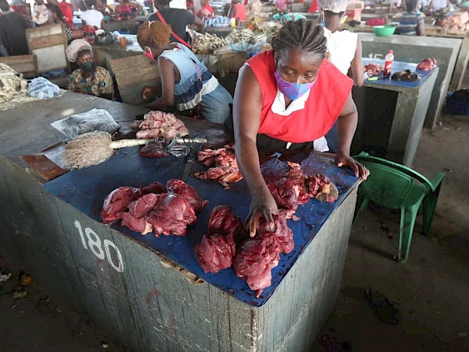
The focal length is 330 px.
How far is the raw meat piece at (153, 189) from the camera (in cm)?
175.8
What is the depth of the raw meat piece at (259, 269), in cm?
128.6
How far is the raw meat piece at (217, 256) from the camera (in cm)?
133.2
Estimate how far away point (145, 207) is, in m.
1.591
